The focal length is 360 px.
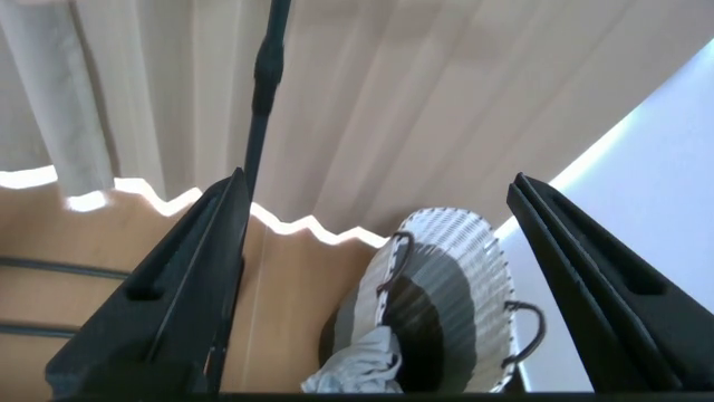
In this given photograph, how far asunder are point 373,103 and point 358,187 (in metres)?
0.314

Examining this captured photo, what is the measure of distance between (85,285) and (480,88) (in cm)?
111.4

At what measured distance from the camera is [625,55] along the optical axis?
79.1 cm

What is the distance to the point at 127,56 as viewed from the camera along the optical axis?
0.777 metres

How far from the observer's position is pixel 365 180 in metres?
1.103

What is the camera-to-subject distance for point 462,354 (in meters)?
0.893

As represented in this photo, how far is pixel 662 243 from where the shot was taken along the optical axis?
82.0 centimetres

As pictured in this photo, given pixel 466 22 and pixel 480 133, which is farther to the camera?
pixel 480 133

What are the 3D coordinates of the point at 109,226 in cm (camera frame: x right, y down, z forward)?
(-72.8, 7.1, 104.7)

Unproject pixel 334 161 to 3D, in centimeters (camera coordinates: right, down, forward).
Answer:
(-6.7, -11.6, 103.8)

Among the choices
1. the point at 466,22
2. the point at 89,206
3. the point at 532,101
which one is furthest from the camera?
the point at 89,206

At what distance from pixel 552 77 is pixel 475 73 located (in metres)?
0.183

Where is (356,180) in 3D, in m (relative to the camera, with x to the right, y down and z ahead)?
(-0.003, -0.066, 1.102)

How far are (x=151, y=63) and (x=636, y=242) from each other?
120.6 centimetres

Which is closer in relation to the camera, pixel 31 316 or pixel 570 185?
pixel 31 316

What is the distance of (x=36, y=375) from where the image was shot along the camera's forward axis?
2.582ft

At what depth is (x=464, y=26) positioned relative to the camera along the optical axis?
73.2 cm

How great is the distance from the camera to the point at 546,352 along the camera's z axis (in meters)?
1.051

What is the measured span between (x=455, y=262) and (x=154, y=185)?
3.022 feet

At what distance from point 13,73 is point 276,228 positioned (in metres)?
0.761

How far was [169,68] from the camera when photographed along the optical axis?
80.8cm

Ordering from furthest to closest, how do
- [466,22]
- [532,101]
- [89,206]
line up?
[89,206], [532,101], [466,22]

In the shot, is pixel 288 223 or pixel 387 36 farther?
pixel 288 223
